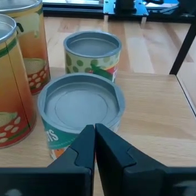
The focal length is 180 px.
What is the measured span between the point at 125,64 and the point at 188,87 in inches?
4.60

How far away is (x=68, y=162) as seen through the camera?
0.061 metres

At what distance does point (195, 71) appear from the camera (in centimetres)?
36.6

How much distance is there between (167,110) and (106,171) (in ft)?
0.506

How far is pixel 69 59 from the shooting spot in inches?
7.44

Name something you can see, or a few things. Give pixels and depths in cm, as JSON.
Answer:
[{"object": "small can", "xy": [83, 112], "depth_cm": 13.2}]

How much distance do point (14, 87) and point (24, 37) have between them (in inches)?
2.39

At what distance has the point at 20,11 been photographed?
0.153 meters

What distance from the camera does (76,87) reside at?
0.151m

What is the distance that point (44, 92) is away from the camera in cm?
13.4

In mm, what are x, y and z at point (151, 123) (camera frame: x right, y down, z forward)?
(55, 27, 197)

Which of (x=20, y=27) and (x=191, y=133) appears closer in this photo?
(x=20, y=27)

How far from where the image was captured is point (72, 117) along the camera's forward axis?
128 millimetres

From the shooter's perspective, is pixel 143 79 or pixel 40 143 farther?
pixel 143 79

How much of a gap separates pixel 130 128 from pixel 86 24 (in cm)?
40.6

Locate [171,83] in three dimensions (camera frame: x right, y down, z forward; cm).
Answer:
(9.6, -1.9, 25.2)

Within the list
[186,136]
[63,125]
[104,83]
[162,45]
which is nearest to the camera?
[63,125]

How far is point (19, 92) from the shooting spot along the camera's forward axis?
0.142m
